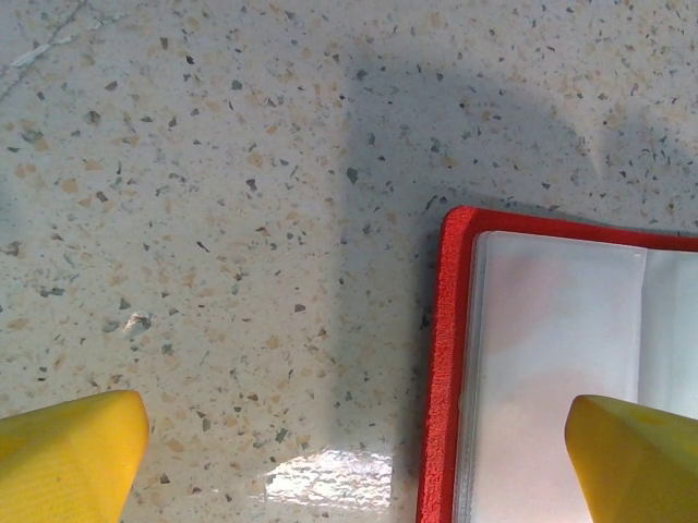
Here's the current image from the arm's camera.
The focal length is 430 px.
What's the depth to pixel (x=290, y=192) (centimetres)? A rough figure will do. Number only.
=> 12
Which of pixel (x=654, y=429) and pixel (x=39, y=245) is at the greater distance from the camera?
=> pixel (x=39, y=245)
What's the camera depth reading for pixel (x=508, y=122) (centimetres)? A rough figure will do. Number only.
=> 13
Estimate depth: pixel (x=581, y=226). (Unit: centimetres) A rough figure will do. Number only.
=> 13
